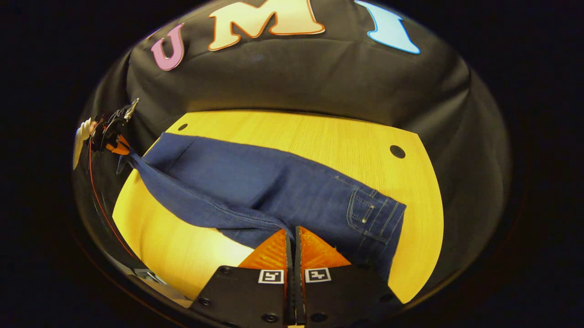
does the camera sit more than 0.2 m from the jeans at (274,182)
Yes.
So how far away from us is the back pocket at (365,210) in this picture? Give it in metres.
0.227
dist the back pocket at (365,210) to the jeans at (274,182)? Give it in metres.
0.177
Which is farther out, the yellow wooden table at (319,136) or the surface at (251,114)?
surface at (251,114)
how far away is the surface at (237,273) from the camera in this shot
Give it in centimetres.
6.1
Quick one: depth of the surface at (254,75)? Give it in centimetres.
34.7
